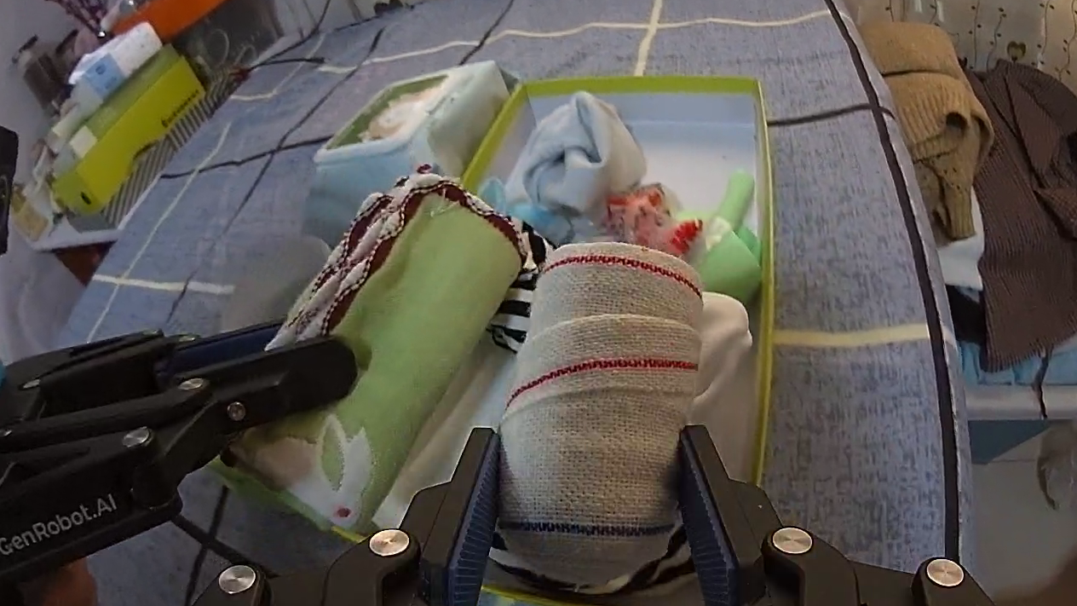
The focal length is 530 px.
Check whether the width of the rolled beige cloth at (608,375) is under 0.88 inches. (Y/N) N.
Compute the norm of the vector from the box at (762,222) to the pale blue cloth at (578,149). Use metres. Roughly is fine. 0.09 metres.
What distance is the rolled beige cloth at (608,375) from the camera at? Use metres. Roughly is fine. 0.11 metres.
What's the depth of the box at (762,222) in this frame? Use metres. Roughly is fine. 0.22 metres.
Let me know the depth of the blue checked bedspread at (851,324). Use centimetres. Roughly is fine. 21 centimetres.
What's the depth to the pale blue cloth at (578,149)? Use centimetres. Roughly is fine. 24 centimetres.
